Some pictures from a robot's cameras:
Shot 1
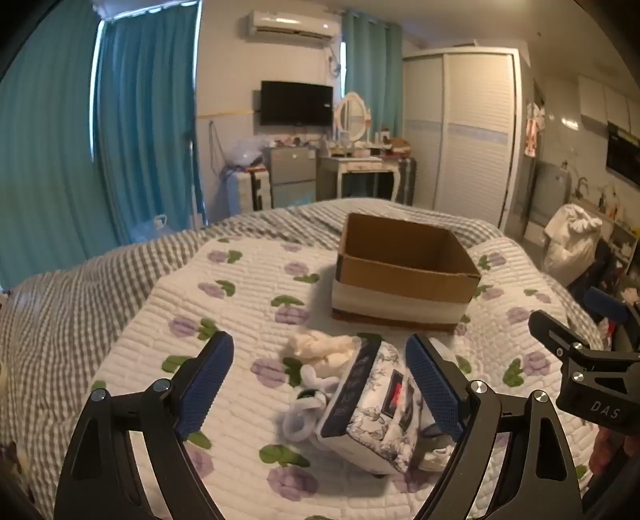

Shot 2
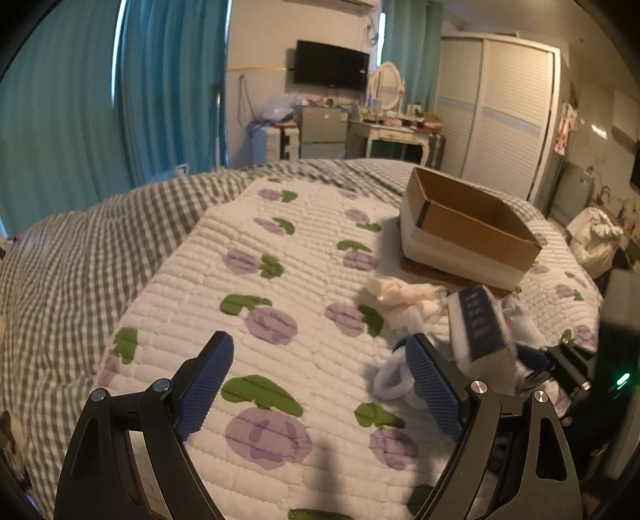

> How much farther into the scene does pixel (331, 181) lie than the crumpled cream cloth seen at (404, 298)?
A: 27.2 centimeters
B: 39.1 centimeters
A
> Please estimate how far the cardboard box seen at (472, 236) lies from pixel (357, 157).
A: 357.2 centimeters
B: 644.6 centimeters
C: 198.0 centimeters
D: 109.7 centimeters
C
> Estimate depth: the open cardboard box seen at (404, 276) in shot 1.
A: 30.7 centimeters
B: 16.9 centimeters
A
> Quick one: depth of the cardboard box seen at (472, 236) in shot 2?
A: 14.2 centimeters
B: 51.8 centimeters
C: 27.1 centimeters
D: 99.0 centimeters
C
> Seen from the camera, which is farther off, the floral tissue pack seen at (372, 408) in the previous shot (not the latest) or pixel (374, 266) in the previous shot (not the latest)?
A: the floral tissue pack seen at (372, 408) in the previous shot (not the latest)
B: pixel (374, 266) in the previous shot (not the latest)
B
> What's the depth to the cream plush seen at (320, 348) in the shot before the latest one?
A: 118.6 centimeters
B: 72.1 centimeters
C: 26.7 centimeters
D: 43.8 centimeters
C
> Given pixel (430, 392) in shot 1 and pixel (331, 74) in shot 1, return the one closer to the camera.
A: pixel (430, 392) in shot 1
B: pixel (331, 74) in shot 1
A
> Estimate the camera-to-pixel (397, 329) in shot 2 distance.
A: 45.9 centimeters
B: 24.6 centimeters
B
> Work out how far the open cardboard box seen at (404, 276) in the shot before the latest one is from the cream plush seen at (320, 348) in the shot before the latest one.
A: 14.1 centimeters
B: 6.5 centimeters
A
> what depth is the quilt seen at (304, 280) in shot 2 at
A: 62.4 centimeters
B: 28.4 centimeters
B
